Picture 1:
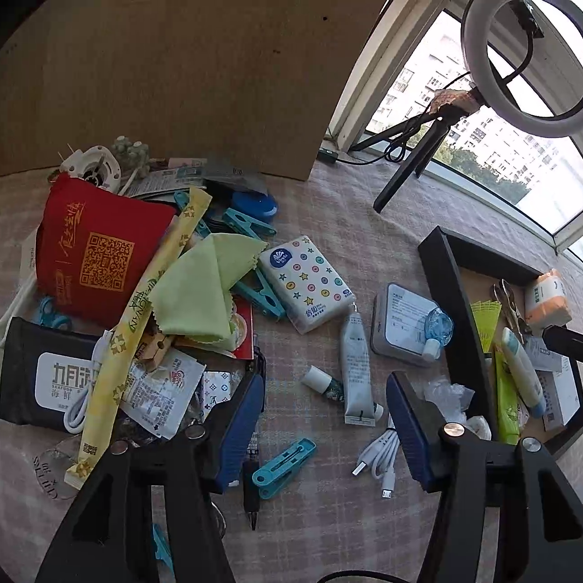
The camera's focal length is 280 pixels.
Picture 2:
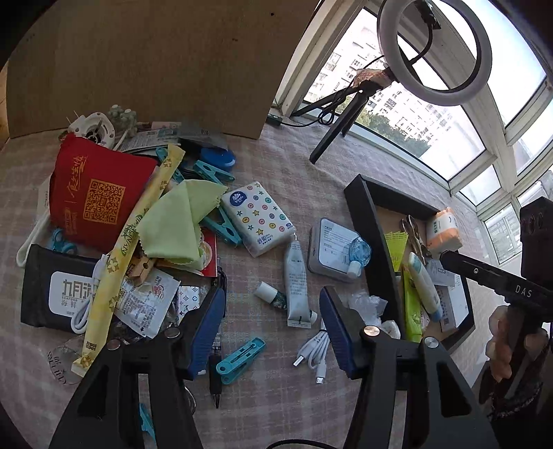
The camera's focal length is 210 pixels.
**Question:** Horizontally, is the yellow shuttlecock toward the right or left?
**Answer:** right

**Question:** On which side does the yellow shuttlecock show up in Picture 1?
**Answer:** right

